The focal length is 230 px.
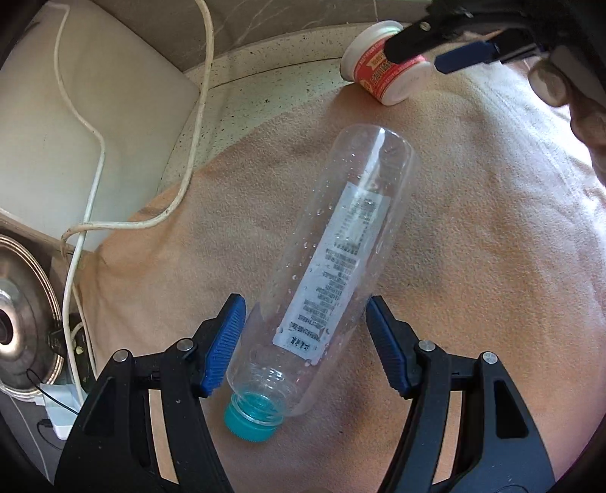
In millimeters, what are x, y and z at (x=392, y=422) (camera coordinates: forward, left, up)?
(103, -54, -112)

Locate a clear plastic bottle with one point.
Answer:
(340,247)

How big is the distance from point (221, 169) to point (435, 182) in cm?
16.7

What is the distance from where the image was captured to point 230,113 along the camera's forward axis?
0.805ft

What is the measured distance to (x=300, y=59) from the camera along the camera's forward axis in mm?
237

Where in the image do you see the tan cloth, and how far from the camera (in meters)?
(474, 247), 0.119 meters

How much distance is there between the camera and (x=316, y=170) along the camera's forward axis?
0.541 ft

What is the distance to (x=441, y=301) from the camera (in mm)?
118

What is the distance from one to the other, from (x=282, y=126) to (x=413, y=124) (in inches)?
4.20

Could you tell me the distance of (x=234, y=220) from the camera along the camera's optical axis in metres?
0.17

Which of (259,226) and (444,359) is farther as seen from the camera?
(259,226)

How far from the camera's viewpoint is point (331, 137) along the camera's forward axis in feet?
0.55

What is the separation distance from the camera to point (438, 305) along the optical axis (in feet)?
0.39

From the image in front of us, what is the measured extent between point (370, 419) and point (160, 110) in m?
0.38

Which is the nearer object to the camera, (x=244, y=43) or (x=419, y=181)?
(x=419, y=181)

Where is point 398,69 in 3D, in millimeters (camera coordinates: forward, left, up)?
(120, -65, 118)

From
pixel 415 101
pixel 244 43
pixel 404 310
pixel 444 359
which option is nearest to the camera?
pixel 444 359

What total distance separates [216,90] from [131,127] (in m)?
0.14

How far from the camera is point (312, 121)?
0.17 meters
